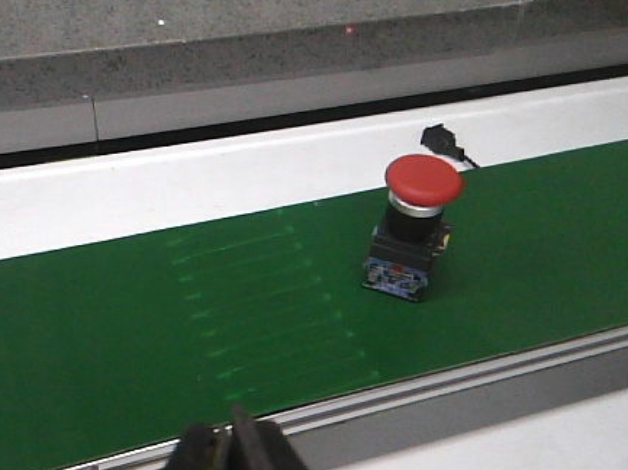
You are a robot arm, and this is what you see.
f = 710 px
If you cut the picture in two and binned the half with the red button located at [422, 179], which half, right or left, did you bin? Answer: right
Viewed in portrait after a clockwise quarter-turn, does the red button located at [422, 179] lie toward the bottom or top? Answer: bottom
